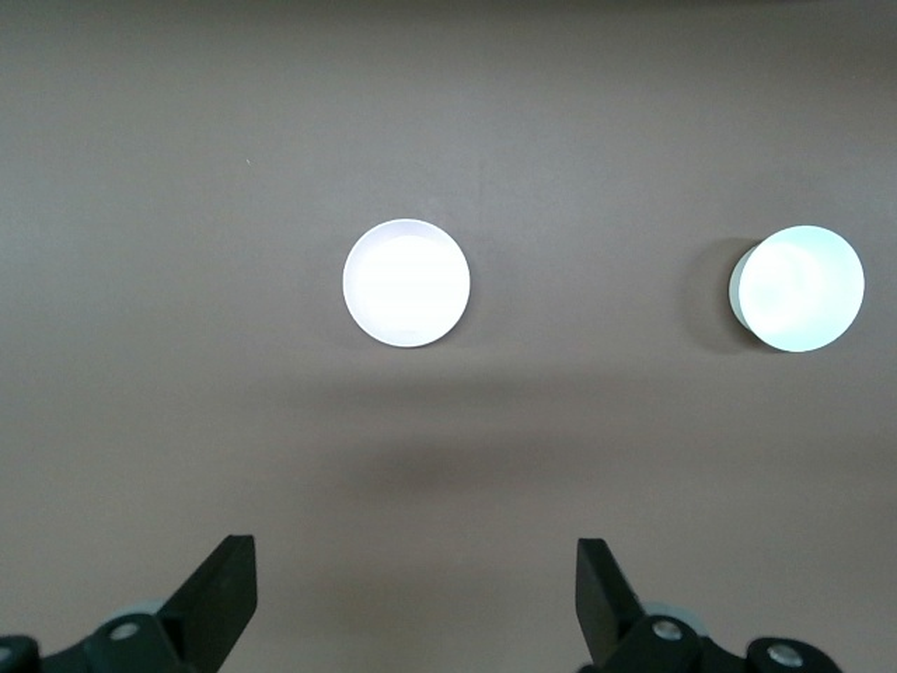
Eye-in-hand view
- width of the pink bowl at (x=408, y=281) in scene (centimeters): 12.2
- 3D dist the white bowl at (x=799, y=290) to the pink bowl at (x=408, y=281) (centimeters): 39.5
